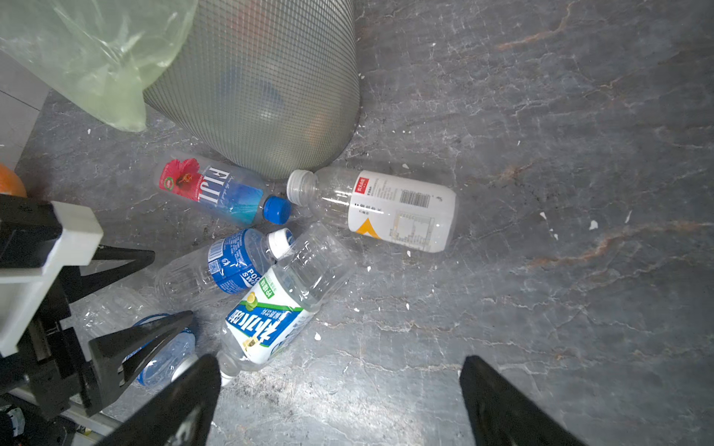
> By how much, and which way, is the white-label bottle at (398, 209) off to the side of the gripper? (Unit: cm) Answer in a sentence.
Centering the tool tip on the white-label bottle at (398, 209) calls for a sideways translation of 5.0 centimeters right.
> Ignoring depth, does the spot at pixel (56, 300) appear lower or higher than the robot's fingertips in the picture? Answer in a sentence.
In the picture, the spot at pixel (56, 300) appears higher than the robot's fingertips.
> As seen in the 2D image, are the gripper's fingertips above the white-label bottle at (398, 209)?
No.
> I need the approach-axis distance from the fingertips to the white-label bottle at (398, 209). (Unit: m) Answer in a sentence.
The gripper's remaining advance to be level with the white-label bottle at (398, 209) is 0.163 meters.
